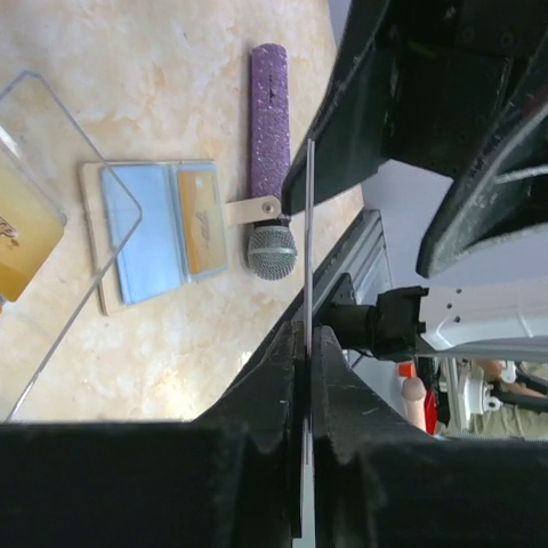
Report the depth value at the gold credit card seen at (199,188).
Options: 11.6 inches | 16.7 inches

16.7 inches

